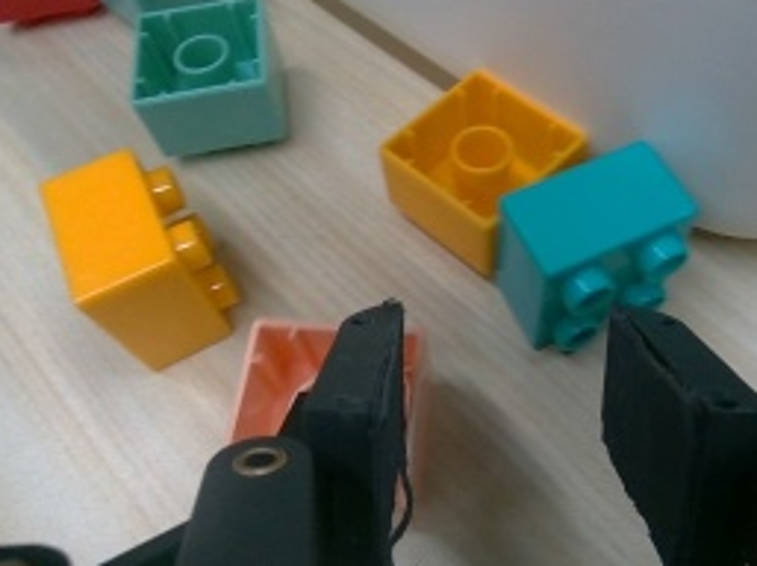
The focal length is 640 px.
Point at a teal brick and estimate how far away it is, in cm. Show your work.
Position in the image: (210, 81)
Endpoints: (193, 5), (218, 148)
Apparent size = √((218 − 193)² + (148 − 5)²) = 145 px
Real size ≈ 3.6 cm
Depth = focal length × real size / apparent size = 640 × 3.6 / 145 = 15.9 cm
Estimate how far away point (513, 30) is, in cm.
13.0
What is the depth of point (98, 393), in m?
0.136
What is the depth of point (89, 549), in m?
0.122
